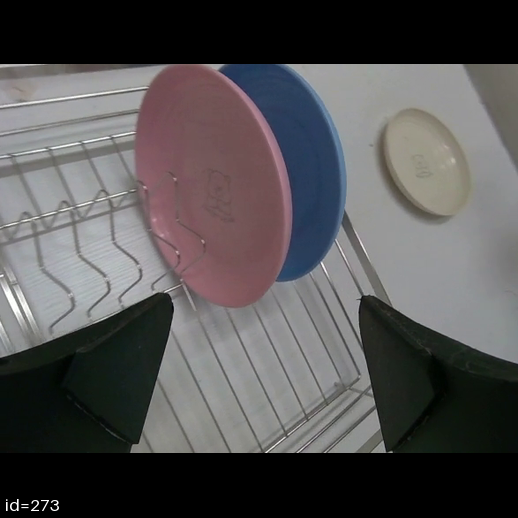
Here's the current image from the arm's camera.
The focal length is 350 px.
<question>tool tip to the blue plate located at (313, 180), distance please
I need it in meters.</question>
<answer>0.163 metres</answer>
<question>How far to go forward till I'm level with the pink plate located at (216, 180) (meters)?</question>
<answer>0.157 metres</answer>
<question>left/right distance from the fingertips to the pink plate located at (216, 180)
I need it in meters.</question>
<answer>left 0.046 metres</answer>
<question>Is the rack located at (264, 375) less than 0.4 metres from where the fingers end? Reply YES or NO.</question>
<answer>YES</answer>
